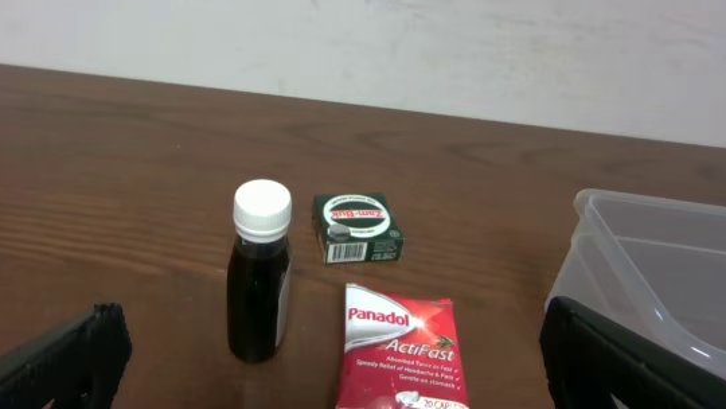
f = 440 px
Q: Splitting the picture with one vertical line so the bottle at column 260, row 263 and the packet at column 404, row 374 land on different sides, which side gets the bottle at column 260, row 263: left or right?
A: Left
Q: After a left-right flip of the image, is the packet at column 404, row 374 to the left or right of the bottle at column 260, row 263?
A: Left
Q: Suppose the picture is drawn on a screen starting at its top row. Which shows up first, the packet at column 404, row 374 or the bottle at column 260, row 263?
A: The bottle
